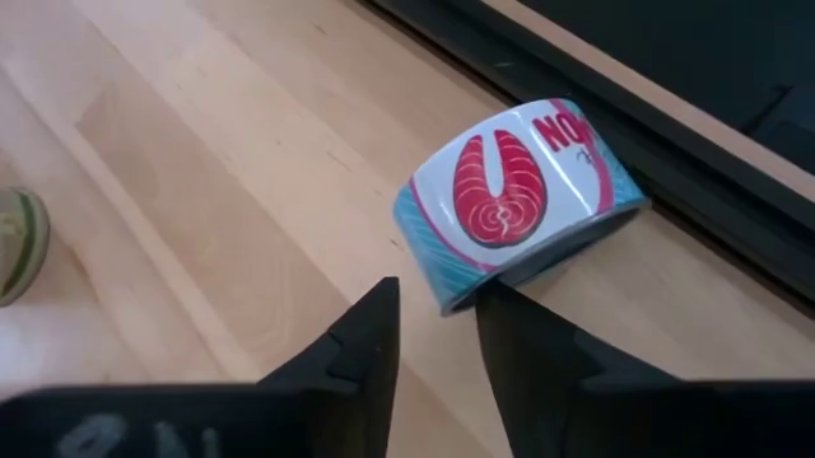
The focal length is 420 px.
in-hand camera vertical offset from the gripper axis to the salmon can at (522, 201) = 3.0 centimeters up.
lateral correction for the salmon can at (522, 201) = Right.
